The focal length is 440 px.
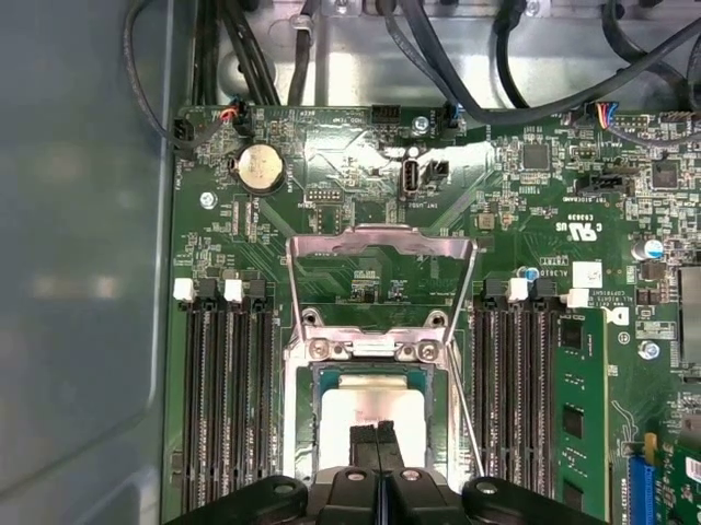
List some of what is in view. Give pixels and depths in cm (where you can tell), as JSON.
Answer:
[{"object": "cpu cover", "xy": [379, 243]}, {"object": "green circuit board", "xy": [328, 163], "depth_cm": 19.5}]

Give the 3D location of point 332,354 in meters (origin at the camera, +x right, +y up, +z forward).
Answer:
(-0.007, -0.037, 0.184)

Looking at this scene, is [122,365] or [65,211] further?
[122,365]

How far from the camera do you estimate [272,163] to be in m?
0.19

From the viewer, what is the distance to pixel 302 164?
0.638 ft

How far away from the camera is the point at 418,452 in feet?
0.58

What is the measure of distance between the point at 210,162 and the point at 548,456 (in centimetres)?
19.4

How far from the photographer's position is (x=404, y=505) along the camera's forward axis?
9.3 centimetres

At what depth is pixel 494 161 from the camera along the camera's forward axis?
194mm

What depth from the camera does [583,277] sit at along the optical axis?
0.624 ft

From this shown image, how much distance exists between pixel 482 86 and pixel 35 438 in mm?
221

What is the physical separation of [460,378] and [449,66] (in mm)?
124

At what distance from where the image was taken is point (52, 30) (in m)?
0.12

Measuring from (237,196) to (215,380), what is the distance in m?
0.08

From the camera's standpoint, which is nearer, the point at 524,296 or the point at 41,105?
the point at 41,105

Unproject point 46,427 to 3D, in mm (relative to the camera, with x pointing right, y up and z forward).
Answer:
(-84, -45, 119)

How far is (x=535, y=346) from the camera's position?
0.18 m

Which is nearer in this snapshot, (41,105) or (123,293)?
(41,105)
